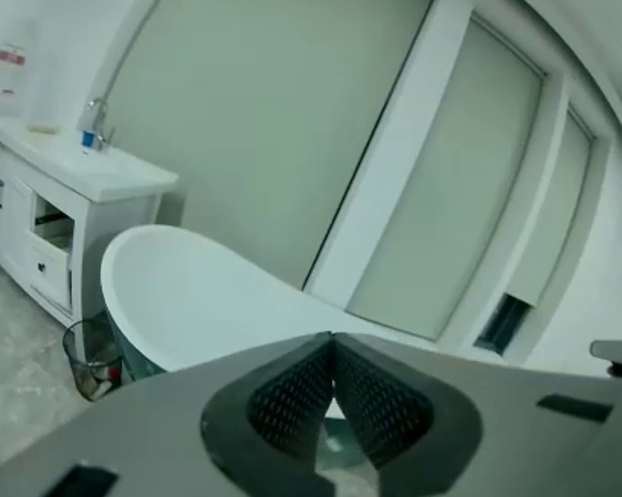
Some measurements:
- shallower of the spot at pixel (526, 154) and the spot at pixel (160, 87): the spot at pixel (160, 87)
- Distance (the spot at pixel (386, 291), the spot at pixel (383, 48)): 146.4 centimetres
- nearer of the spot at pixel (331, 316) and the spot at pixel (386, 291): the spot at pixel (331, 316)
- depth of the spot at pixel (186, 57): 93.3 centimetres
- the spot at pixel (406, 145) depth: 100.6 centimetres
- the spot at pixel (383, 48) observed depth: 96.4 centimetres
